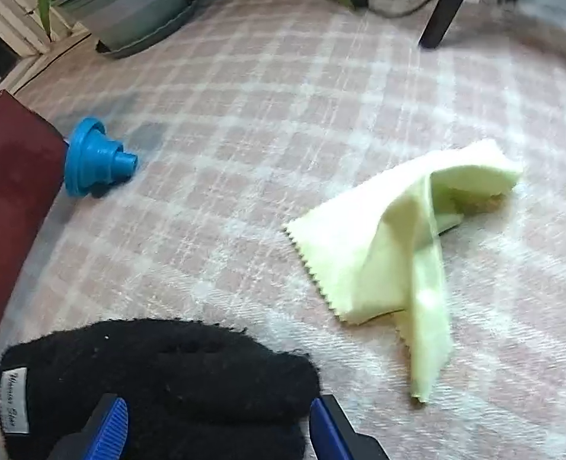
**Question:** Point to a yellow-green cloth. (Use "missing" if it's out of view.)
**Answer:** (399, 251)

